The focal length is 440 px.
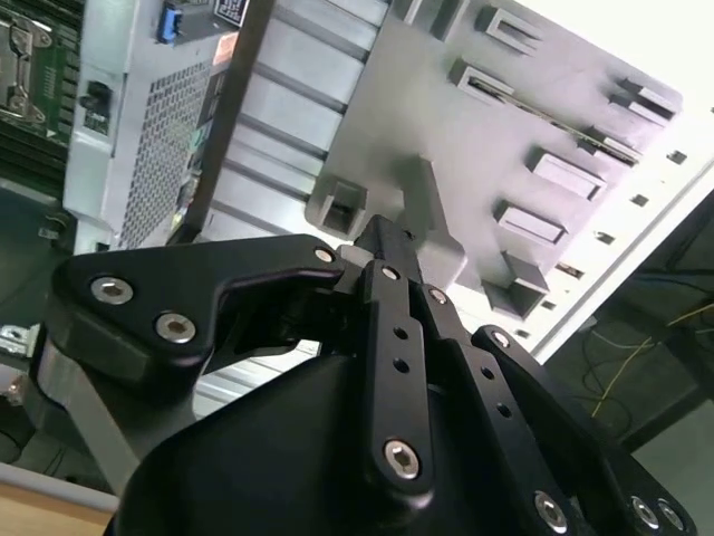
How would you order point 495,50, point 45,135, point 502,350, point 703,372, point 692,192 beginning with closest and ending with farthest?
1. point 502,350
2. point 495,50
3. point 45,135
4. point 692,192
5. point 703,372

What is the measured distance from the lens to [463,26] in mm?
291

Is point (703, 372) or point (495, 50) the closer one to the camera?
point (495, 50)

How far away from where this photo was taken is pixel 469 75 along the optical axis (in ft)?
0.937

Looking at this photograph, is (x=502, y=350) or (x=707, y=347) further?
(x=707, y=347)

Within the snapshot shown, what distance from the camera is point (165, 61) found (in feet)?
0.636

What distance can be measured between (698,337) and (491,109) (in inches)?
61.61

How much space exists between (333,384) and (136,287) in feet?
0.129

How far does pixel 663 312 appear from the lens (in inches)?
54.30

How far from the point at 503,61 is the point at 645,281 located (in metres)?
1.259

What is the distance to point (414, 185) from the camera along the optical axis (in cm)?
31.9

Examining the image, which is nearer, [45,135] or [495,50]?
[495,50]

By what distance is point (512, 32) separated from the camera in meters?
0.276

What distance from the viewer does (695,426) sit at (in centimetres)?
160.7

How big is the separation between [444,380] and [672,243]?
1.420 metres

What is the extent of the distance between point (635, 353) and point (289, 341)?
1.689 m

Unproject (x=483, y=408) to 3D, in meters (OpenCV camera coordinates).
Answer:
(0.024, 0.027, 0.083)

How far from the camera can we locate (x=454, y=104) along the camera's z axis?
0.318 metres

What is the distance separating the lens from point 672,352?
1393 mm

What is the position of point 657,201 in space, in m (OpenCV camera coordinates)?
(0.248, -0.052, 0.359)

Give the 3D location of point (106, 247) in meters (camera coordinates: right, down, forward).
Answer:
(-0.125, -0.009, 0.221)

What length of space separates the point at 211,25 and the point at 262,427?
25.3 centimetres

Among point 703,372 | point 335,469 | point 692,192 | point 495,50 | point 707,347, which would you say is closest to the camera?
point 335,469
